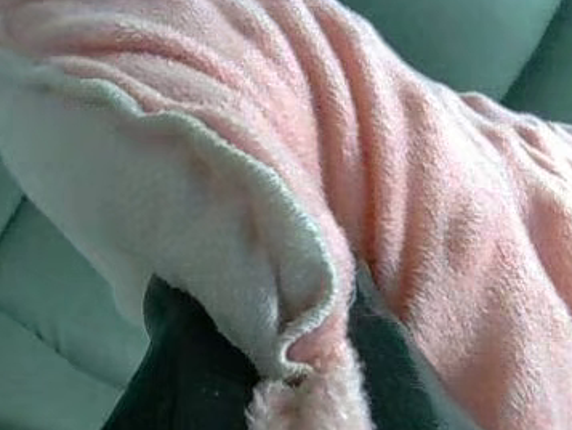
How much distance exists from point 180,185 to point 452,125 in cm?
5.7

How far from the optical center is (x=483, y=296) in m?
0.097

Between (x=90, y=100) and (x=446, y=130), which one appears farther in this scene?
(x=446, y=130)

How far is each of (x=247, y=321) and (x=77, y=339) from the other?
614 mm

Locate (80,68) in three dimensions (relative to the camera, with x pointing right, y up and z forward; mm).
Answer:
(-29, 21, 92)

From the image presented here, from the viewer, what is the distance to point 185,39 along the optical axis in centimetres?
9.9

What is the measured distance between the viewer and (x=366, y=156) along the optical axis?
0.106m

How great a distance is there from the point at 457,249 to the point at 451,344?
0.016 metres

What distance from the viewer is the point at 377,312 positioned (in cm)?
7.1

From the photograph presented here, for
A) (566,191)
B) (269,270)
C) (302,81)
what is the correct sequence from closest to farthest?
(269,270)
(302,81)
(566,191)

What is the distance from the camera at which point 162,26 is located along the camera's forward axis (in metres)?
0.102

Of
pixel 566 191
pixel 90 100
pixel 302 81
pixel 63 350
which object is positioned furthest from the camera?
pixel 63 350

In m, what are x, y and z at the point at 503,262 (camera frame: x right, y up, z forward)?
(0.033, -0.007, 0.102)

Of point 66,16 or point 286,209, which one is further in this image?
point 66,16

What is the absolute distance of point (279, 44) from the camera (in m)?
0.110

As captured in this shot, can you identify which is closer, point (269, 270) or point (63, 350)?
point (269, 270)

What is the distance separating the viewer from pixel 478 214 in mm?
105

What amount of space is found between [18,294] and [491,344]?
0.623m

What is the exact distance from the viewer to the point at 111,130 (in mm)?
85

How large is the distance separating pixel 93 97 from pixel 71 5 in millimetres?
30

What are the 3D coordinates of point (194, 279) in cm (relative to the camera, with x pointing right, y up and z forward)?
(-1.0, -0.7, 7.2)

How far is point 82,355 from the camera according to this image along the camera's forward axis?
0.623 metres
